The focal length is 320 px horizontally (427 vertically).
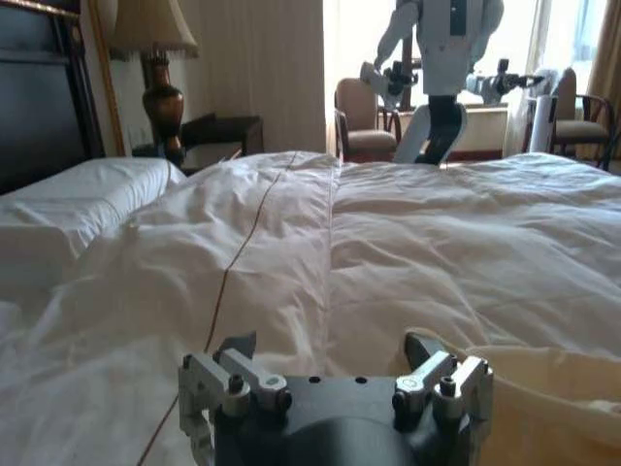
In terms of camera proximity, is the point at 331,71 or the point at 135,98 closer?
the point at 135,98

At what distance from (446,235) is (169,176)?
1028 mm

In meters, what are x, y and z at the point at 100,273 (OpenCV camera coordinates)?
(-0.391, 0.050, 0.570)

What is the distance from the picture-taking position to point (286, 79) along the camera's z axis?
308.1 cm

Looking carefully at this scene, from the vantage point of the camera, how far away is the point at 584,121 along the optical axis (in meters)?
3.349

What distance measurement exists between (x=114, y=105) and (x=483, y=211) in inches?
69.04

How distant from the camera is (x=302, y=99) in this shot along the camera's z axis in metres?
3.116

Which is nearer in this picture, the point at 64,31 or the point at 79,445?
the point at 79,445

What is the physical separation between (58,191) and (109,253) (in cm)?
49.9

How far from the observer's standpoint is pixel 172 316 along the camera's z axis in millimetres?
476

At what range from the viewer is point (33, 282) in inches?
25.94

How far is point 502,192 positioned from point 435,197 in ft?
0.728

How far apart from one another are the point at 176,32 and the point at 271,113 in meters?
1.582

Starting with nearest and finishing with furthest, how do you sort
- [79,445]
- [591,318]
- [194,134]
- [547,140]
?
1. [79,445]
2. [591,318]
3. [194,134]
4. [547,140]

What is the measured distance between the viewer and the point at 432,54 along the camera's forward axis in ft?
4.950

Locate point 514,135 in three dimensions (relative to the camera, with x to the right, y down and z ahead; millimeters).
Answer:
(2576, -981, 4041)

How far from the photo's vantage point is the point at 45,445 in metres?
0.319

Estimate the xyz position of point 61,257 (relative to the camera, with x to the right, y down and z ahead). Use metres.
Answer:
(-0.559, 0.035, 0.690)

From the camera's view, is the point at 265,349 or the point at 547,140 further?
the point at 547,140

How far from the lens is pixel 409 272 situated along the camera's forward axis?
0.620 m

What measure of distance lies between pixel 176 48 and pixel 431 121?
4.476ft

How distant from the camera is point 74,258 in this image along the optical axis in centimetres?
69.3

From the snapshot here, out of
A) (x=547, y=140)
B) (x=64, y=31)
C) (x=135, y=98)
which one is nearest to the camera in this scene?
(x=64, y=31)
